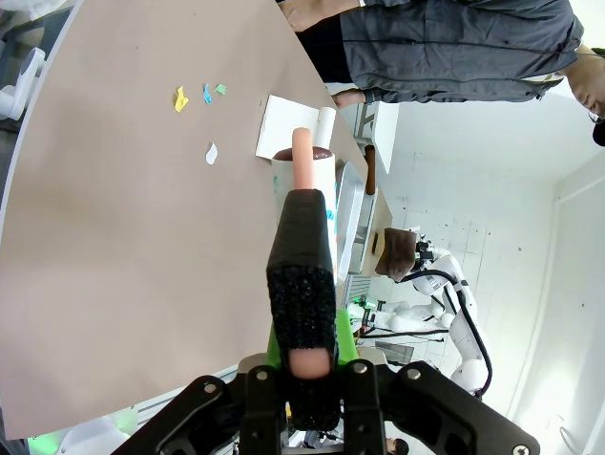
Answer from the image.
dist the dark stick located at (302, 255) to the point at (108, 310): 1.0 feet
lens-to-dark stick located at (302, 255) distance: 0.3 feet
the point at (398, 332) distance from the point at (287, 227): 7.9 feet
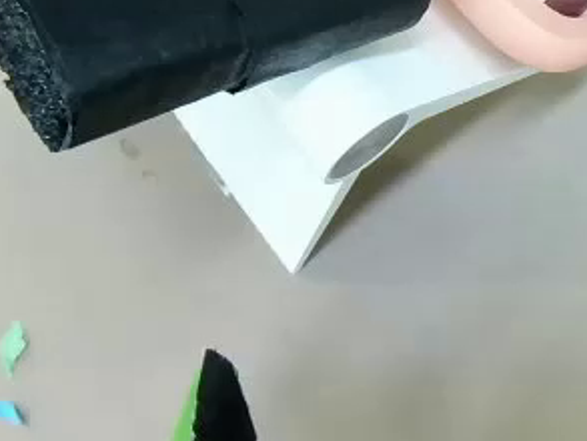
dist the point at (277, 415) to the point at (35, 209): 0.4 feet
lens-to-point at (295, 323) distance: 0.8 feet
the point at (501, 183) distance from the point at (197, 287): 0.4 feet
